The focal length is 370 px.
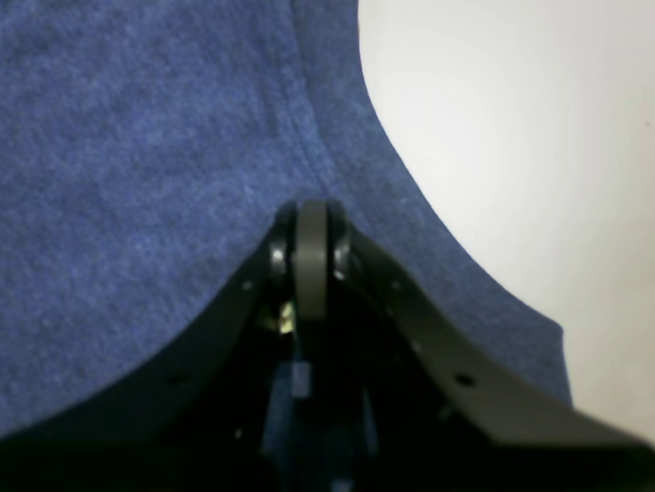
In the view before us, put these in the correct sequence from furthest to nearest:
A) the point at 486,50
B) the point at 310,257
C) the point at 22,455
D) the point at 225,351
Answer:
1. the point at 486,50
2. the point at 310,257
3. the point at 225,351
4. the point at 22,455

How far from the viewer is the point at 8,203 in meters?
0.13

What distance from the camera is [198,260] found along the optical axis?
0.12m

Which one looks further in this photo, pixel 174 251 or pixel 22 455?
pixel 174 251

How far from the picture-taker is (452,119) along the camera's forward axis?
12.4 cm

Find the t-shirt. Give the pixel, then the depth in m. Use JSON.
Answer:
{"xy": [76, 171], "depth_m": 0.129}

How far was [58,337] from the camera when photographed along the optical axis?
0.12m

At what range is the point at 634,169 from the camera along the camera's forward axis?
0.399 feet

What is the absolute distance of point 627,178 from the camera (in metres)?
0.12

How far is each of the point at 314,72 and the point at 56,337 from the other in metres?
0.12

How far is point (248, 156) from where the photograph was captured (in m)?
0.12

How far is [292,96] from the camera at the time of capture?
126 mm

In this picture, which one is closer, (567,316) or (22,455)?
(22,455)

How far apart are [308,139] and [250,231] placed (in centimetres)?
3.6

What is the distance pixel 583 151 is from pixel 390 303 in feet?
0.32

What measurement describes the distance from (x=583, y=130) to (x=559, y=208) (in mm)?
30

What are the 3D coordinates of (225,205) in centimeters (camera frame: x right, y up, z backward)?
(-3.3, 1.3, -12.3)

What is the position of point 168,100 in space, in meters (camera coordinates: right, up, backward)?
(-0.055, 0.051, -0.132)
